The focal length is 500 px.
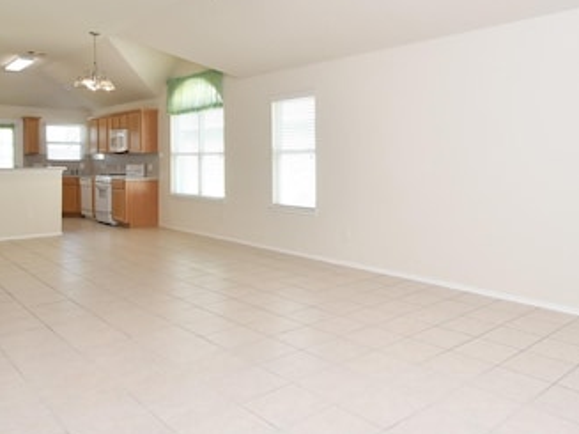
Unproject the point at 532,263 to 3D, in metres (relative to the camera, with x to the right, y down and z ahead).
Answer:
(2.12, 0.40, 4.16)

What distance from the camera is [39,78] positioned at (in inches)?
457

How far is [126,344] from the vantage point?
378 centimetres

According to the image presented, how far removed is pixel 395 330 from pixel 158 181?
7.30m

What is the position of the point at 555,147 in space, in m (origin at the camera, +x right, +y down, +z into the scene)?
(2.24, -0.57, 3.88)

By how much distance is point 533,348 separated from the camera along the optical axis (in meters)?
3.31

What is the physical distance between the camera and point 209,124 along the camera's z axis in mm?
8578

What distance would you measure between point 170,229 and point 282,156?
356cm

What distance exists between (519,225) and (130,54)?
6991 millimetres

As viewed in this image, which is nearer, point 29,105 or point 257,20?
point 257,20

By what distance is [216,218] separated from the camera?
8.47 metres

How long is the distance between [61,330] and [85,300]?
2.79 feet

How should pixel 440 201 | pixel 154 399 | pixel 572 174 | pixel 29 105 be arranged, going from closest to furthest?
pixel 154 399 → pixel 572 174 → pixel 440 201 → pixel 29 105

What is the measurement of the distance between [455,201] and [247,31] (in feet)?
10.3

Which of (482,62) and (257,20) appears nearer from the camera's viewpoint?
(482,62)

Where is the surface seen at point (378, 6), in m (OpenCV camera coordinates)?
(0.84, -1.99, 4.45)

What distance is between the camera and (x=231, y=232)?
26.7ft

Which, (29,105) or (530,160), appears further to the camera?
(29,105)

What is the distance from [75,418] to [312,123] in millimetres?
4442

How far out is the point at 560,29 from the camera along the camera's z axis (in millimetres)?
3712

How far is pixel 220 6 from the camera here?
545 centimetres

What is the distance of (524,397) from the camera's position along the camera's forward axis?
2664mm

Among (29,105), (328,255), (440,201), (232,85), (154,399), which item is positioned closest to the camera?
(154,399)
